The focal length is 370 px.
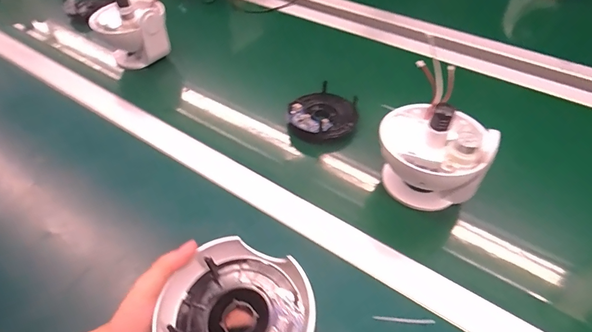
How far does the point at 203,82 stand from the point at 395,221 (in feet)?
2.643

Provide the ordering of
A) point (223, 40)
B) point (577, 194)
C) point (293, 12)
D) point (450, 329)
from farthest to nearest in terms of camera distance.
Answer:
point (223, 40)
point (293, 12)
point (577, 194)
point (450, 329)

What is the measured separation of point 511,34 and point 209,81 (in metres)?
0.850

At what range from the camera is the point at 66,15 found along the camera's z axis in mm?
764

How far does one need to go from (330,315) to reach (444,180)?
18.6 centimetres

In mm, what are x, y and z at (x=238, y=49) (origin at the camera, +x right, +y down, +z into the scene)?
(-158, -318, 1019)

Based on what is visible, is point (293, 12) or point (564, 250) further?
point (293, 12)

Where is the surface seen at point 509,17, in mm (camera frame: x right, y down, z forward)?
(562, -393, 987)

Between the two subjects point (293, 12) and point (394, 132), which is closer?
point (394, 132)

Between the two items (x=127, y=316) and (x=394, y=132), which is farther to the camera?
(x=394, y=132)

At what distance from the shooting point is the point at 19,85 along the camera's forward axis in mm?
614

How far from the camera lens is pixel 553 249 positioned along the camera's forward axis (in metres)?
0.684

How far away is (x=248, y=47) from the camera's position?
101.6 cm

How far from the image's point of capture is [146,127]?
56.6 cm

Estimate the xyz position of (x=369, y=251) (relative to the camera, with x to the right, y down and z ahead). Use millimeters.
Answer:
(79, 93, 404)

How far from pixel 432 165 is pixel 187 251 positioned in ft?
0.877

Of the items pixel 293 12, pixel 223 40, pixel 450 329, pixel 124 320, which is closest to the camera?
pixel 124 320

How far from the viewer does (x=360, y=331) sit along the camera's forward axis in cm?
34.3

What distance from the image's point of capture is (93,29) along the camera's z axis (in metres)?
0.686

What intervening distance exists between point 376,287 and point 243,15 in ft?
2.470

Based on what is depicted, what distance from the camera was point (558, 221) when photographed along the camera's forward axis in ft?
2.244

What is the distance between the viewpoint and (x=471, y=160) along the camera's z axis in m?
0.390

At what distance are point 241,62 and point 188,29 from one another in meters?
0.168
